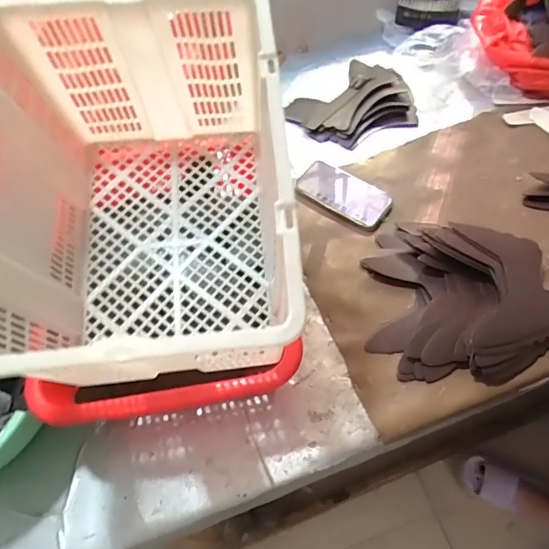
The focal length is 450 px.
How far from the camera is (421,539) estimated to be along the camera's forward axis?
108.8 centimetres

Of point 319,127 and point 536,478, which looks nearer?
point 319,127

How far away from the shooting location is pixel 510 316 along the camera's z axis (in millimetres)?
555

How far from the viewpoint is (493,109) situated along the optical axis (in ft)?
2.713

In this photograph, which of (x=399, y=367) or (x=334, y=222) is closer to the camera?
(x=399, y=367)

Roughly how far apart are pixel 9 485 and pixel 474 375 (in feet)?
1.984

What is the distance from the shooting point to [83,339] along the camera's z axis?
1.796 ft

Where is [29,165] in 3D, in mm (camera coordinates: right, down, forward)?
(-260, -113, 536)

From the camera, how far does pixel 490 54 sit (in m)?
0.836

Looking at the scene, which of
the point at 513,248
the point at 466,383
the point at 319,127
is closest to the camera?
the point at 466,383

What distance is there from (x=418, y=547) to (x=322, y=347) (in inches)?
32.95

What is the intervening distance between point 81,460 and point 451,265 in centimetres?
56.2

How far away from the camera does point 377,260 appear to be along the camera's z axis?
2.158 feet

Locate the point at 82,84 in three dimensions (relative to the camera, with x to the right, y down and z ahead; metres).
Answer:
(-0.224, -0.221, 0.596)

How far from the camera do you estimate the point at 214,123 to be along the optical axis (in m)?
0.653

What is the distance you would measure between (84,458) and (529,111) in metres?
0.916

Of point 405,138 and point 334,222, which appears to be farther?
point 405,138

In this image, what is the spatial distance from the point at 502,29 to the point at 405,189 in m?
0.380

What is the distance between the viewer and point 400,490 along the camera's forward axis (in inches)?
44.72

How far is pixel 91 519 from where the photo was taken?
1.765 ft

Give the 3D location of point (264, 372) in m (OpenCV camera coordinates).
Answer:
(-0.009, 0.109, 0.485)

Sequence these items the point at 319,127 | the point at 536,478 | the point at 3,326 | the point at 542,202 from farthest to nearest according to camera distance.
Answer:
the point at 536,478
the point at 319,127
the point at 542,202
the point at 3,326

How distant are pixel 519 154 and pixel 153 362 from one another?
669 millimetres
